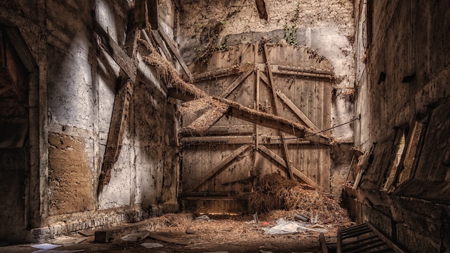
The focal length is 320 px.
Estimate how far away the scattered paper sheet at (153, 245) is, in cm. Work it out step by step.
Endpoints: (140, 245), (163, 245)
True span ≈ 36.1 cm
Span in pixels = 163 - 140 = 23 px
Distance from the camera = focal length × true span / span in pixels = 320 × 36.1 / 23 = 502.3 cm
